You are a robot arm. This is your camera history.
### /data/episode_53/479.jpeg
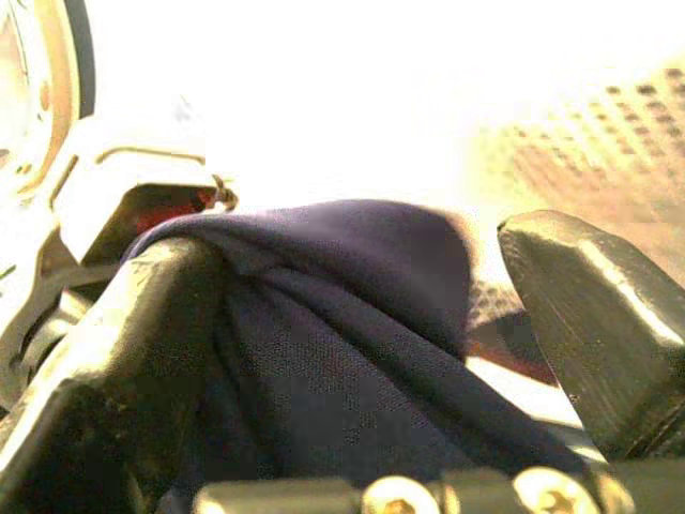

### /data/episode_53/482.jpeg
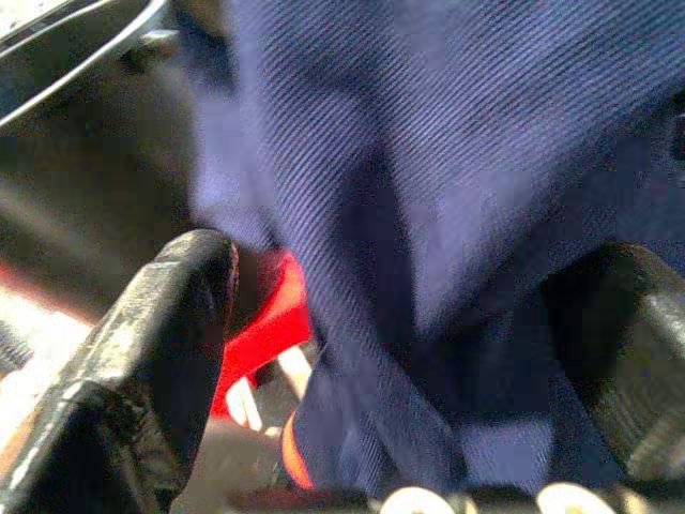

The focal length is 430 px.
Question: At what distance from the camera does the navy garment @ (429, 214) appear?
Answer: Roughly 2.7 in.

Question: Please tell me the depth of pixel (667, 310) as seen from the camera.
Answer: Roughly 2.5 in.

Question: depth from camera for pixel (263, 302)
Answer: Roughly 18.0 in.

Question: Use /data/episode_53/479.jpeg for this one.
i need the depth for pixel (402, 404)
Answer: Roughly 3.6 in.

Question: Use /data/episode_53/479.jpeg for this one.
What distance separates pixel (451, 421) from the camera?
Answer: Roughly 3.5 in.

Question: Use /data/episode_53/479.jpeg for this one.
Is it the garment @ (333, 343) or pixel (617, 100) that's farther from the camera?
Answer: Pixel (617, 100).

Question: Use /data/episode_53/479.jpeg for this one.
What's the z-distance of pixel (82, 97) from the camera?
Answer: Roughly 13.0 in.

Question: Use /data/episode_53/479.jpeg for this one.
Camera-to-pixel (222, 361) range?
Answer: Roughly 3.5 in.

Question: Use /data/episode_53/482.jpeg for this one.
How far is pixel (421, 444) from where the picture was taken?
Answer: Roughly 3.3 in.

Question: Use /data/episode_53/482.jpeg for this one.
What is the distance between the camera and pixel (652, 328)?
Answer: Roughly 2.5 in.

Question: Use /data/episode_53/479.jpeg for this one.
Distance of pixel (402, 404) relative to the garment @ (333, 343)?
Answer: Roughly 0.8 in.

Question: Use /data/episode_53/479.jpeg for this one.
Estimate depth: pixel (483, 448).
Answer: Roughly 3.3 in.

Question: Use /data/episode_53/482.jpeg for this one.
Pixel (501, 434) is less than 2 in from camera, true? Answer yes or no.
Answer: No.

